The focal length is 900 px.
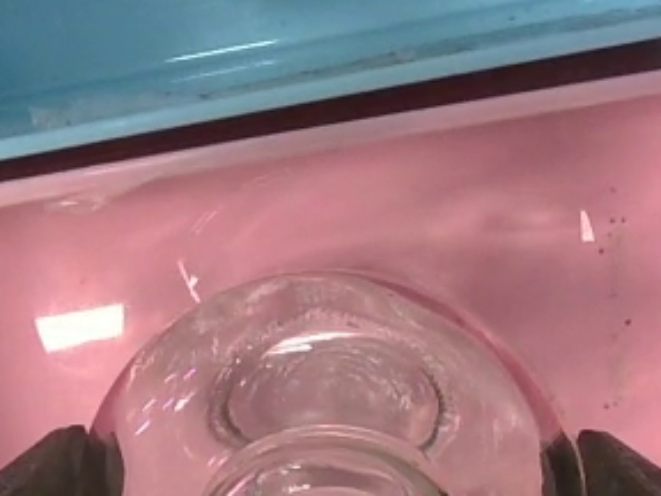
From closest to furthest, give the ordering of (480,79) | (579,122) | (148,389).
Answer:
(480,79)
(148,389)
(579,122)

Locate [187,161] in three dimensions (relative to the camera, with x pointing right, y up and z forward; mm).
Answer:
(-17, 10, 106)

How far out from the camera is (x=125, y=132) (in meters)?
0.10

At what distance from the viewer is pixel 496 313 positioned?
0.18m

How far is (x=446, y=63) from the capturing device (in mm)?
103

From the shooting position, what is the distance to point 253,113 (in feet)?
0.35

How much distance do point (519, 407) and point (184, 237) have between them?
0.260 feet

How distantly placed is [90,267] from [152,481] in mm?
67

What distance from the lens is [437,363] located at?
12.4cm

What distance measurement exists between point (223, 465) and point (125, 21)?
8.7 centimetres

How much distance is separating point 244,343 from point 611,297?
8.9 cm

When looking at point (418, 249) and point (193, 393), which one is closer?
point (193, 393)

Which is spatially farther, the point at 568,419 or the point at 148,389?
the point at 568,419

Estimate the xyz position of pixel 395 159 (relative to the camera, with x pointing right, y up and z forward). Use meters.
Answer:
(0.013, 0.017, 0.174)

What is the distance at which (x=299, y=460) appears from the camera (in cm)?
11.6

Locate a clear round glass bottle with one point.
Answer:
(310, 437)

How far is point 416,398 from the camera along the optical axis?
12.1 cm

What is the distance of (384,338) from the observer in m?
0.12
